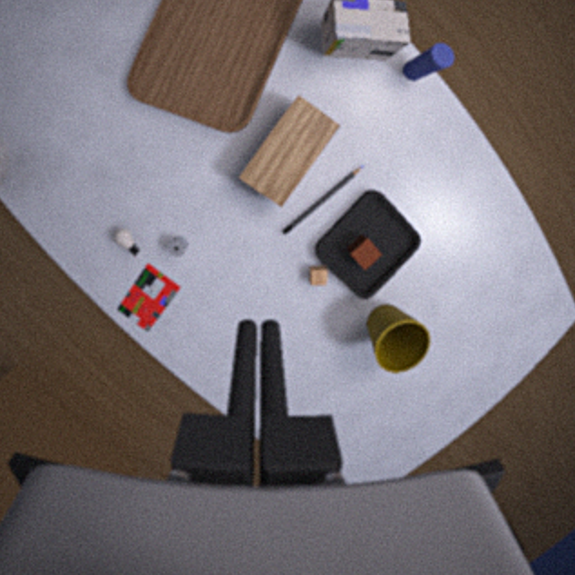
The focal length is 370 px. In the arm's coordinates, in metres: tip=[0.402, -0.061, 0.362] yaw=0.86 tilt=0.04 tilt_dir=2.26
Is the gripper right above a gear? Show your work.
Gear: pixel (178, 247)
Going straight down, the gripper lands at: (258, 220)
Offset right in the picture: about -0.095 m
Offset up in the picture: about -0.029 m
Picture right, in the arm's axes = (cos(yaw), sin(yaw)) = (cos(0.86), sin(0.86)) = (0.652, 0.758)
Picture up, in the arm's axes = (-sin(yaw), cos(yaw)) = (-0.758, 0.652)
Move = offset right * picture right + offset up * picture up = -0.095 * (0.652, 0.758) + (-0.029) * (-0.758, 0.652) = (-0.040, -0.091) m
Target = tip + move = (0.402, -0.061) + (-0.040, -0.091) = (0.362, -0.152) m
Length of the move = sqrt((-0.040)^2 + (-0.091)^2) = 0.099 m
Lined up (within 0.02 m)? 0.099 >= 0.02, so no
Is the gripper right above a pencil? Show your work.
Pencil: pixel (320, 202)
Going straight down, the gripper lands at: (258, 220)
Offset right in the picture: about 0.074 m
Offset up in the picture: about 0.024 m
Picture right, in the arm's axes = (cos(yaw), sin(yaw)) = (cos(0.86), sin(0.86)) = (0.652, 0.758)
Picture up, in the arm's axes = (-sin(yaw), cos(yaw)) = (-0.758, 0.652)
Move = offset right * picture right + offset up * picture up = 0.074 * (0.652, 0.758) + 0.024 * (-0.758, 0.652) = (0.030, 0.072) m
Target = tip + move = (0.402, -0.061) + (0.030, 0.072) = (0.432, 0.011) m
Length of the move = sqrt(0.030^2 + 0.072^2) = 0.078 m
Lined up (within 0.02 m)? 0.078 >= 0.02, so no
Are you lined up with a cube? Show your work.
Cube: pixel (363, 251)
Going straight down, the gripper lands at: (258, 220)
Offset right in the picture: about 0.125 m
Offset up in the picture: about -0.031 m
Picture right, in the arm's axes = (cos(yaw), sin(yaw)) = (cos(0.86), sin(0.86)) = (0.652, 0.758)
Picture up, in the arm's axes = (-sin(yaw), cos(yaw)) = (-0.758, 0.652)
Move = offset right * picture right + offset up * picture up = 0.125 * (0.652, 0.758) + (-0.031) * (-0.758, 0.652) = (0.105, 0.075) m
Target = tip + move = (0.402, -0.061) + (0.105, 0.075) = (0.507, 0.014) m
Length of the move = sqrt(0.105^2 + 0.075^2) = 0.129 m
Lined up (within 0.02 m)? 0.129 >= 0.02, so no
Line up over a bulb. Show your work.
Bulb: pixel (126, 240)
Going straight down, the gripper lands at: (258, 220)
Offset right in the picture: about -0.163 m
Offset up in the picture: about -0.021 m
Picture right, in the arm's axes = (cos(yaw), sin(yaw)) = (cos(0.86), sin(0.86)) = (0.652, 0.758)
Picture up, in the arm's axes = (-sin(yaw), cos(yaw)) = (-0.758, 0.652)
Move = offset right * picture right + offset up * picture up = -0.163 * (0.652, 0.758) + (-0.021) * (-0.758, 0.652) = (-0.090, -0.137) m
Target = tip + move = (0.402, -0.061) + (-0.090, -0.137) = (0.312, -0.198) m
Length of the move = sqrt((-0.090)^2 + (-0.137)^2) = 0.164 m
Lined up before the move (within 0.02 m)? 0.164 >= 0.02, so no
